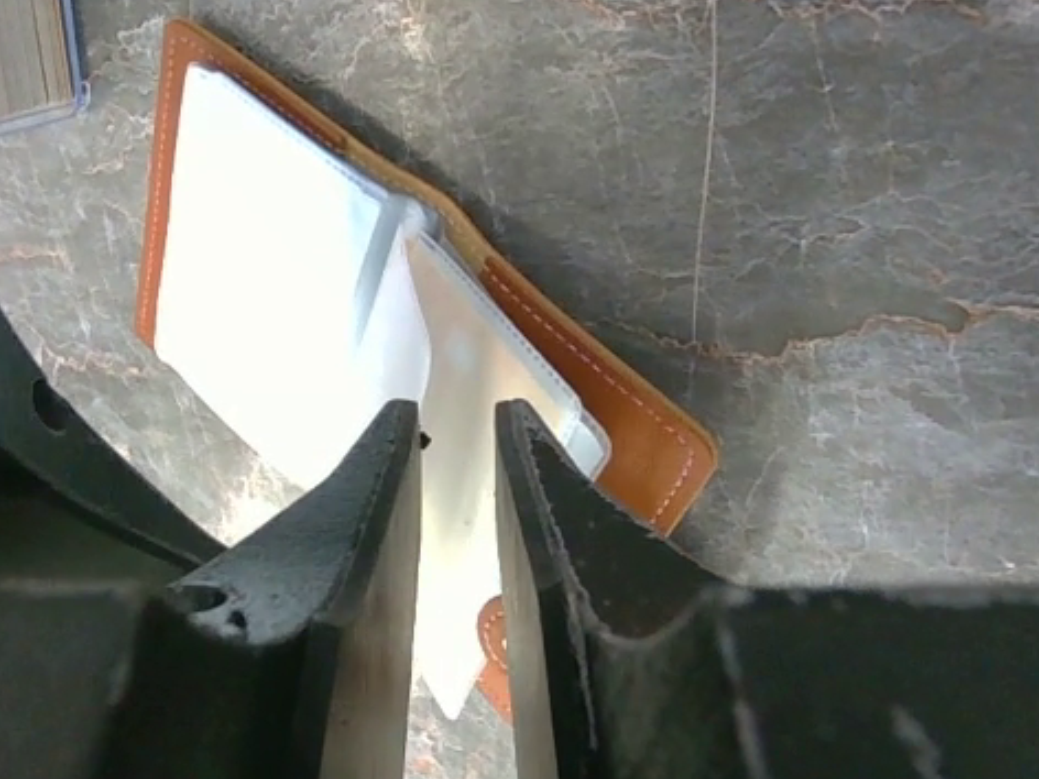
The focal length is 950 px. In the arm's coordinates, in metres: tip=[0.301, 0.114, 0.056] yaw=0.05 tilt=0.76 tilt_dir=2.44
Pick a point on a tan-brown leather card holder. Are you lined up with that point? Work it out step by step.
Tan-brown leather card holder: at (661, 461)
Spot straight below the gripper: (592, 325)
Offset right in the picture ≈ 0.018 m
Offset up in the picture ≈ -0.022 m
Picture right, in the arm's axes = (cos(yaw), sin(yaw)) = (cos(0.05), sin(0.05)) = (0.999, 0.050)
Picture up, in the arm's axes = (-sin(yaw), cos(yaw)) = (-0.050, 0.999)
Move = offset right × picture right + offset up × picture up = 0.018 × (0.999, 0.050) + (-0.022) × (-0.050, 0.999) = (0.019, -0.021) m
Goal = tip + move = (0.301, 0.114) + (0.019, -0.021) = (0.320, 0.093) m
Length of the move = √(0.019² + (-0.021)²) = 0.028 m
Lined up (within 0.02 m)? 0.028 ≥ 0.02, so no
